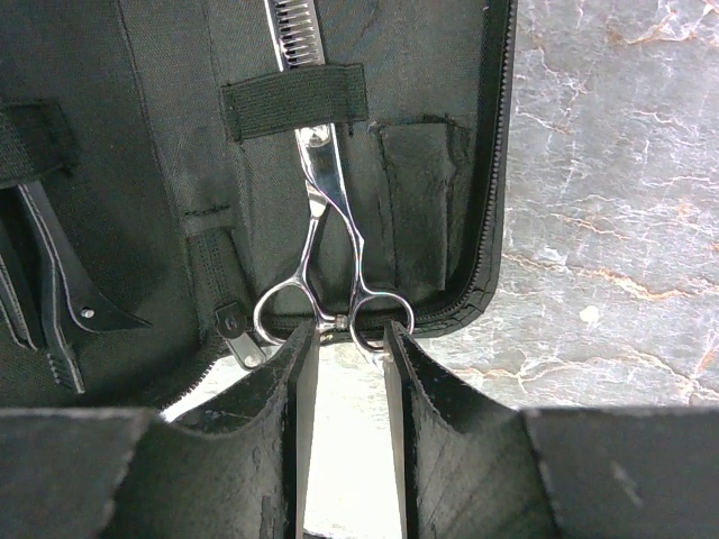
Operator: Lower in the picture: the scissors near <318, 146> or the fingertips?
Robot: the fingertips
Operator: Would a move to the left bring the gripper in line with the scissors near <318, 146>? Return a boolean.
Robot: true
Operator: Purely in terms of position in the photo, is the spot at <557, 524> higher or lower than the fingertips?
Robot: lower
